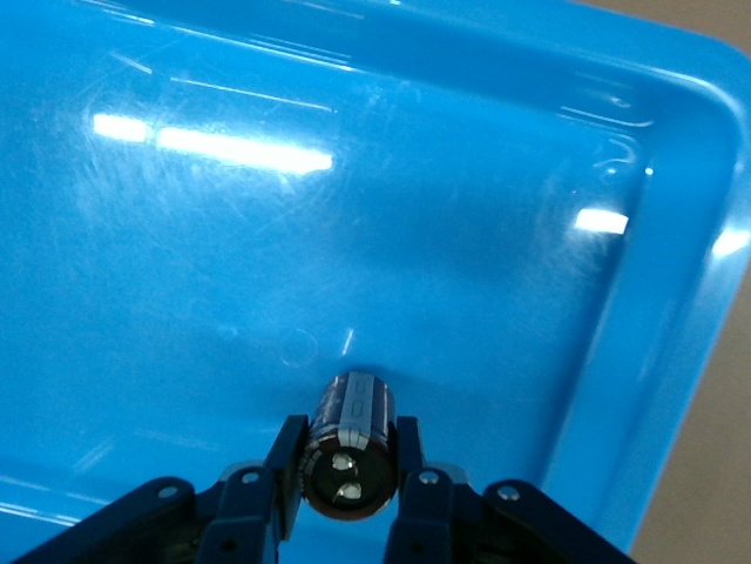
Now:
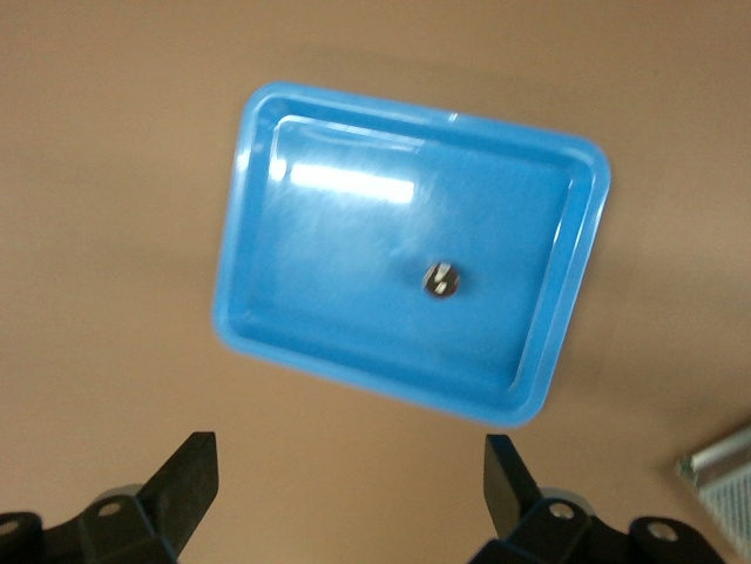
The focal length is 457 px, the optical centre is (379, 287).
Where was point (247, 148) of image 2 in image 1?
out of view
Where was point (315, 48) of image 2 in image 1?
out of view
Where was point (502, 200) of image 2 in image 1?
[491, 205]
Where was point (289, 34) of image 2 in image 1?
out of view
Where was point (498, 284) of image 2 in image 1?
[475, 402]
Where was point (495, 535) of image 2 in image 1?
on the gripper
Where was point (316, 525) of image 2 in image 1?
out of view
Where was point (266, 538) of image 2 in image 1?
out of view
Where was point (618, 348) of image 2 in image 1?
[726, 527]
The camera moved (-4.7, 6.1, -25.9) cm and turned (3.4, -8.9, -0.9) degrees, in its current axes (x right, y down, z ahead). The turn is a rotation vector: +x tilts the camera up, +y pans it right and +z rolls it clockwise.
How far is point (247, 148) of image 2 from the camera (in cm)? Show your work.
Match in image 1: out of view, so can't triangulate
Depth ≈ 43.2 cm
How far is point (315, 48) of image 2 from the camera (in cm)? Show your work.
Match in image 1: out of view, so can't triangulate
Depth ≈ 43.1 cm
